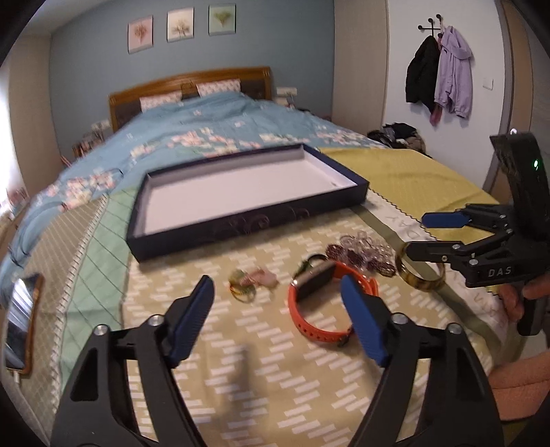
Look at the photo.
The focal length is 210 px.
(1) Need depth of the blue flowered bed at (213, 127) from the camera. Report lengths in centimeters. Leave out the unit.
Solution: 94.8
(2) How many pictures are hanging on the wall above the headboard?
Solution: Three
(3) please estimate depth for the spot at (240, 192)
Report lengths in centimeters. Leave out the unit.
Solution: 29.4
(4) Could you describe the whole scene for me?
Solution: This is a bedroom with a wooden headboard against a blue-grey wall and a bed with blue, patterned bedding. In front is a patterned surface holding a white panel with a thick black border, a curved red-orange band and some small jumbled items. Black gripper-like parts reach in from the bottom and the right, and dark and lilac garments hang on the wall at the back right.
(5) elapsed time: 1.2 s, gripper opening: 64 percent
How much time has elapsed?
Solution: 1.2 s
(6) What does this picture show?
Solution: It shows a bedroom where black robotic gripper parts reach over a patterned surface with a black-edged white panel and a few small objects on it.
